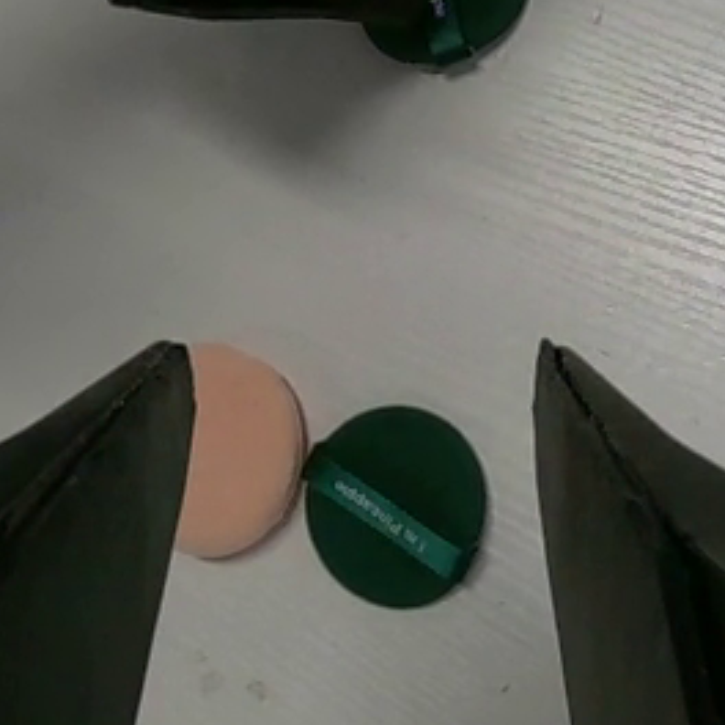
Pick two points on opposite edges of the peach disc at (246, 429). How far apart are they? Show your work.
True size: about 5.5 cm
Opposite edges: (238, 556), (252, 358)
Size in the image = sqrt((252 - 238)^2 + (556 - 358)^2) = 198 px
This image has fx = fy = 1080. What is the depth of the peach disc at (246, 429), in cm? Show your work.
Distance from the camera = focal length * true size / size in the image = 1080 * 5.5 / 198 = 30.0 cm
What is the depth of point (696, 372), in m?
0.27
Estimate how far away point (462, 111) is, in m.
0.30
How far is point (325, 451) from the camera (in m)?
0.30
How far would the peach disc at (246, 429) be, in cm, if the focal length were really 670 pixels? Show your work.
Distance from the camera = focal length * true size / size in the image = 670 * 5.5 / 198 = 18.6 cm
